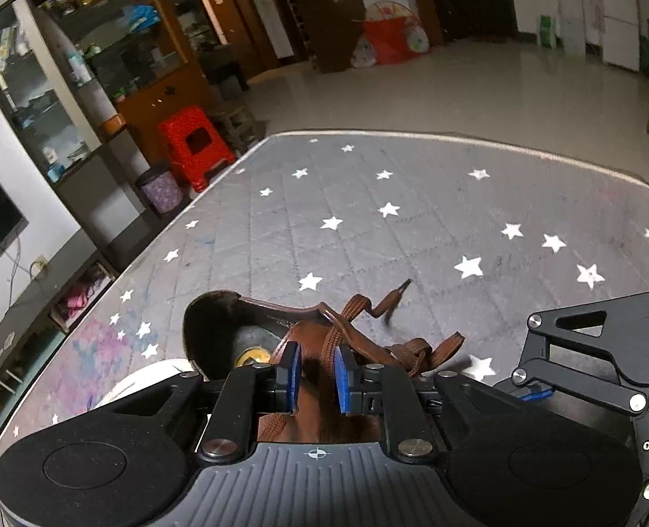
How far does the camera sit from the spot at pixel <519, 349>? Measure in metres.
0.214 m

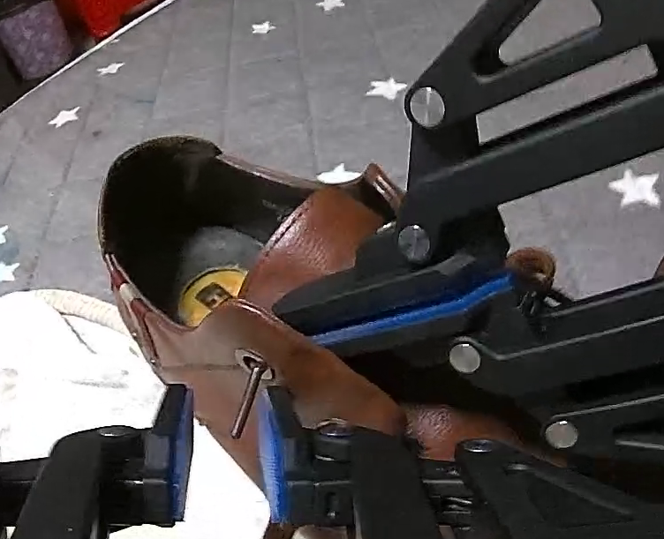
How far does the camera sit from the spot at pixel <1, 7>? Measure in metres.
1.775 m

